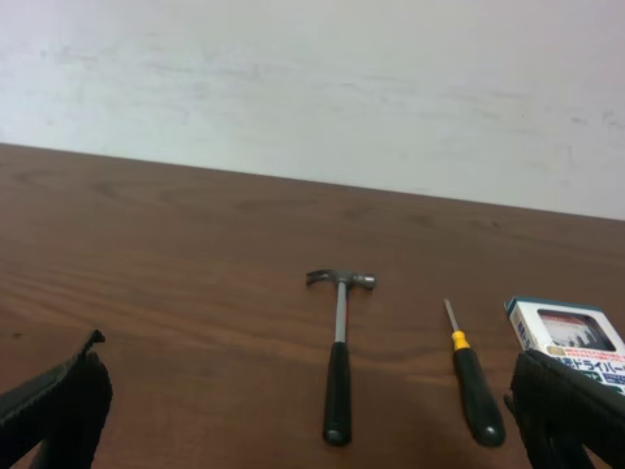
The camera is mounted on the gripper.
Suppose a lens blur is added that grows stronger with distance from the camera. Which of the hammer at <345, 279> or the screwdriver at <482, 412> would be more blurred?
the hammer
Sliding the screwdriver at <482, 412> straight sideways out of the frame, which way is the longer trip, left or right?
left
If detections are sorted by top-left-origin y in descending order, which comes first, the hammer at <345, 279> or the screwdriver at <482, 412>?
the screwdriver
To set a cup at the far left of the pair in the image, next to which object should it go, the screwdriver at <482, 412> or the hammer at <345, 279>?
the hammer
